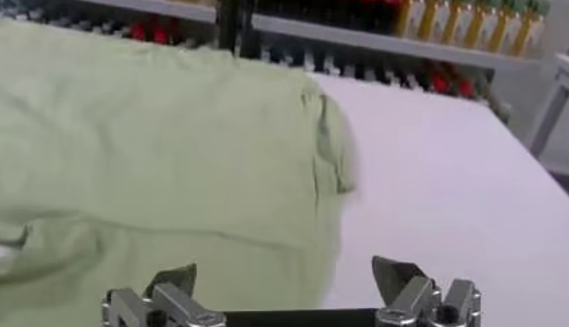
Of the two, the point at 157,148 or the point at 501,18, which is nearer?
the point at 157,148

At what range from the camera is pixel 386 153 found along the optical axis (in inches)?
19.19

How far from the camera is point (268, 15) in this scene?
1.332 metres

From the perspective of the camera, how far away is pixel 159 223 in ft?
1.047

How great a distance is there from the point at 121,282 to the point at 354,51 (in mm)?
1473

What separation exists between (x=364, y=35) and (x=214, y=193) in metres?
1.103

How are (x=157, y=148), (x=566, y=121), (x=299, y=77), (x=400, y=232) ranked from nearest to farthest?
(x=400, y=232)
(x=157, y=148)
(x=299, y=77)
(x=566, y=121)

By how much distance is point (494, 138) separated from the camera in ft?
1.889

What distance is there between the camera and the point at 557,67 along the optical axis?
1.201 metres

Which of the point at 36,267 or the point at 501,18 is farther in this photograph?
the point at 501,18

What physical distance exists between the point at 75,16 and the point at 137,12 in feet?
0.770

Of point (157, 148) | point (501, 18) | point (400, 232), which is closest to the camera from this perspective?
point (400, 232)

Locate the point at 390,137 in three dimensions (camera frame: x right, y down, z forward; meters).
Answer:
(0.124, -0.030, 0.526)

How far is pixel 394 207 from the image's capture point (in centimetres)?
39.3

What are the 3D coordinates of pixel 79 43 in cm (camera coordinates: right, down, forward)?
(-29.5, -17.2, 63.5)

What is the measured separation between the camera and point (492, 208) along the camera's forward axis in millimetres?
420

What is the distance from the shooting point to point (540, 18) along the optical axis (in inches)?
51.94

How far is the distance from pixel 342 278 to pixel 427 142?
283 mm

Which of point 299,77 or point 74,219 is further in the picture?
point 299,77

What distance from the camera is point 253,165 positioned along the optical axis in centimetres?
41.5

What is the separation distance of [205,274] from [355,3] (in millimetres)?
1231

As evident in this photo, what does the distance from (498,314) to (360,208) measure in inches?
5.20

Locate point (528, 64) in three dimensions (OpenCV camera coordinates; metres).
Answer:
(0.737, -0.297, 1.356)
